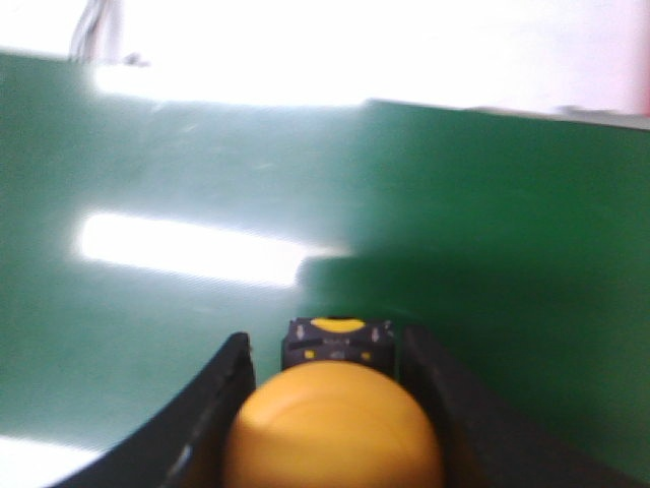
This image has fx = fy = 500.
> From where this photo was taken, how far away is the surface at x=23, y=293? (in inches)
7.8
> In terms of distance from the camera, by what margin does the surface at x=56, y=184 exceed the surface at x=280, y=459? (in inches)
4.6
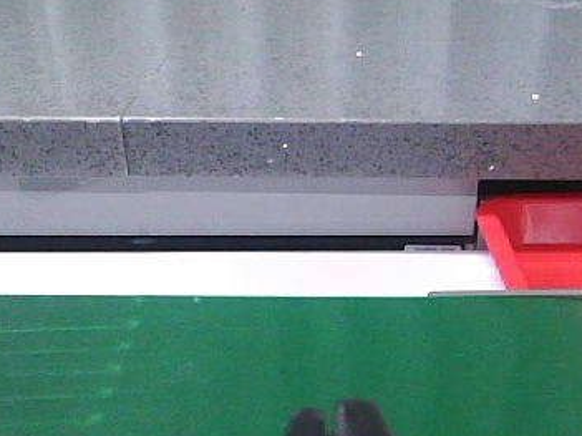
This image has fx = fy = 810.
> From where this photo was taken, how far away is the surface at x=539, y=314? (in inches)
13.5
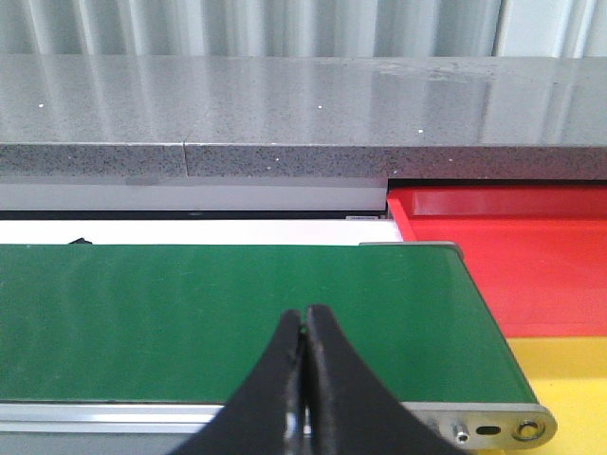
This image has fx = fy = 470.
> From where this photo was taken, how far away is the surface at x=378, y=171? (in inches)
20.1
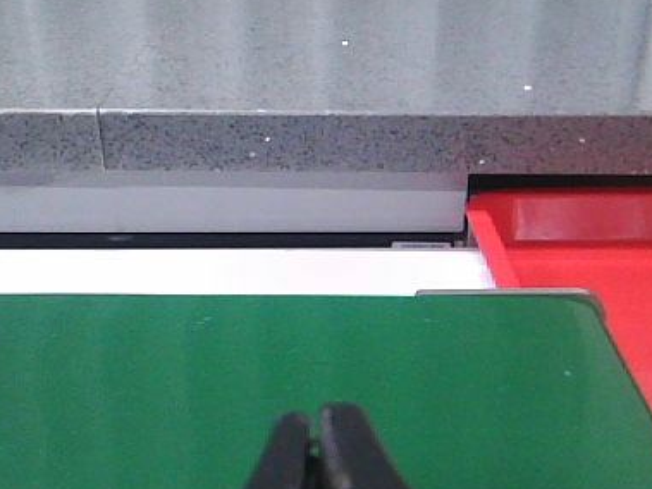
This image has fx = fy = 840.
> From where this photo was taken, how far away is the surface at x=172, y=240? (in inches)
21.7
